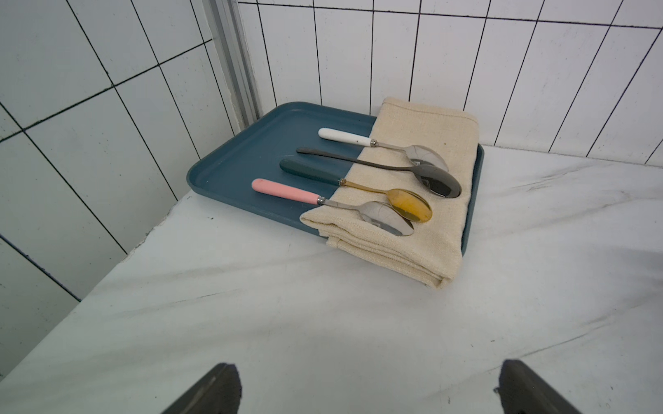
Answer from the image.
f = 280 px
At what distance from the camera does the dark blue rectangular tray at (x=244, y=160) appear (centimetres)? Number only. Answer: 36.2
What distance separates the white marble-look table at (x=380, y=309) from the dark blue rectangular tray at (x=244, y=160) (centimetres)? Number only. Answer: 24.7
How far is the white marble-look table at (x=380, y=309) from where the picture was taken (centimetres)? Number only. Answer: 20.9
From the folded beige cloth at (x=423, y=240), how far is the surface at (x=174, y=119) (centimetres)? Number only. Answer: 33.1
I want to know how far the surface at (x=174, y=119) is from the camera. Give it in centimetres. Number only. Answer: 36.9
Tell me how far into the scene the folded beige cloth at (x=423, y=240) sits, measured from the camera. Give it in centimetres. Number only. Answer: 23.1
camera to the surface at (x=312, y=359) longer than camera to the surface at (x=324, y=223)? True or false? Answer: false
